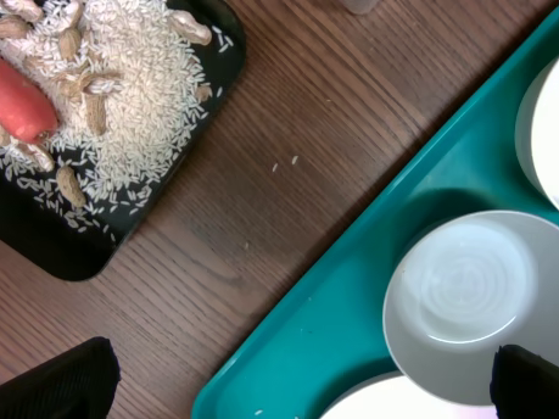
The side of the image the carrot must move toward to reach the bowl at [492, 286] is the right.
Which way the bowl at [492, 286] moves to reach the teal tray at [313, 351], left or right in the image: left.
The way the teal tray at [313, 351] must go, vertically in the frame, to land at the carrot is up.
